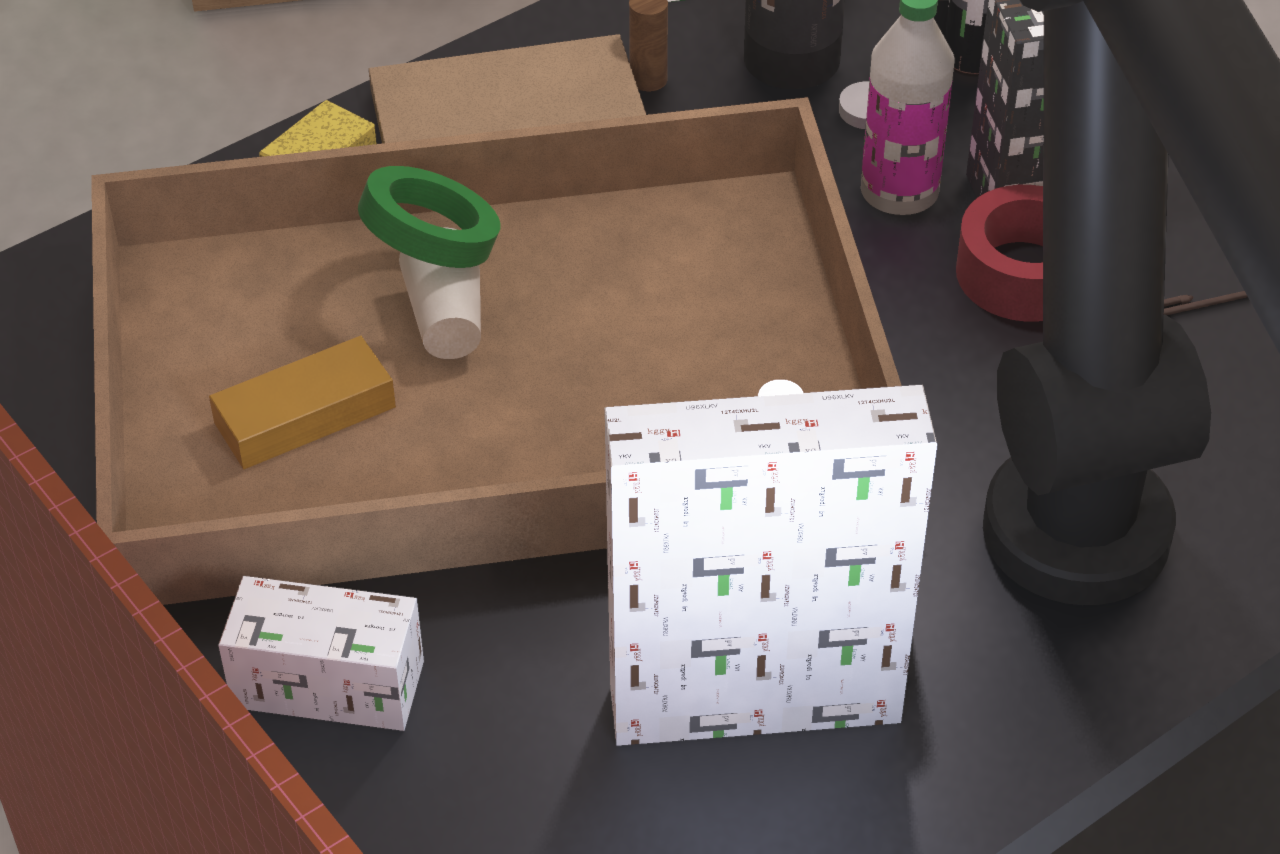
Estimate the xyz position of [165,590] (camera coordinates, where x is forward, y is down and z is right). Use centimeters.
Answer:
(177.6, 11.9, -34.6)

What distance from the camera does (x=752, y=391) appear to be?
1.926 metres

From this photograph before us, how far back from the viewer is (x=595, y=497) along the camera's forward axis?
1.777 metres

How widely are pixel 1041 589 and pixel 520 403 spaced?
43.5cm

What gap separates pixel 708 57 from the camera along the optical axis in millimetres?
2213

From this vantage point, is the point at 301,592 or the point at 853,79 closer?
the point at 301,592

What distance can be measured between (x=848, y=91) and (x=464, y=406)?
0.494m

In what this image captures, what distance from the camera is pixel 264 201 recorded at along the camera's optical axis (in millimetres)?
2032

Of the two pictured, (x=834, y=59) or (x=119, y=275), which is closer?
(x=119, y=275)

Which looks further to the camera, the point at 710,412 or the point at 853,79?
the point at 853,79

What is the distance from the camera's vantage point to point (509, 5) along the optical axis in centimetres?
362.8

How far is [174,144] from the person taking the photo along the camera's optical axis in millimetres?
3418

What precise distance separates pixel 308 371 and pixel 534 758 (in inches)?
15.30

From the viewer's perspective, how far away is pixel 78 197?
10.969 ft

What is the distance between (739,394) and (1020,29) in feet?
1.195

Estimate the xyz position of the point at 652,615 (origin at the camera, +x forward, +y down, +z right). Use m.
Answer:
(1.595, 0.124, 0.008)

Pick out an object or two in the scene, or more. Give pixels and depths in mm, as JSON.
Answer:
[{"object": "box", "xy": [323, 652], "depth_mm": 1664}, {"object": "block", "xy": [302, 401], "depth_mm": 1876}]

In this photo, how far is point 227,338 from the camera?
77.49 inches
